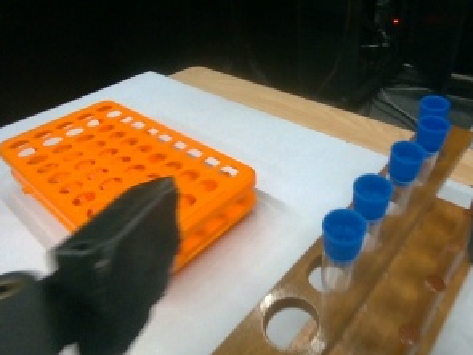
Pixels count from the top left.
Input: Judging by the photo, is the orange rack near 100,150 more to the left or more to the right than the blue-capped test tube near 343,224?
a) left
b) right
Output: a
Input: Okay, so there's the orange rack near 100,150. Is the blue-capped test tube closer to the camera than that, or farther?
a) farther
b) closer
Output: b
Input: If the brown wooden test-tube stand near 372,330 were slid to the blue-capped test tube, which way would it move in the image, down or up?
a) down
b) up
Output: b
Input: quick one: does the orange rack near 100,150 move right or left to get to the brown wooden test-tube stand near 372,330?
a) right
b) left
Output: a
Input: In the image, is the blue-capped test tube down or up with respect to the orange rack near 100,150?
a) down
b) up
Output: a
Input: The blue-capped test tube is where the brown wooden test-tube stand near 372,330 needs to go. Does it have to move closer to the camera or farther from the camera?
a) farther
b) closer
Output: b
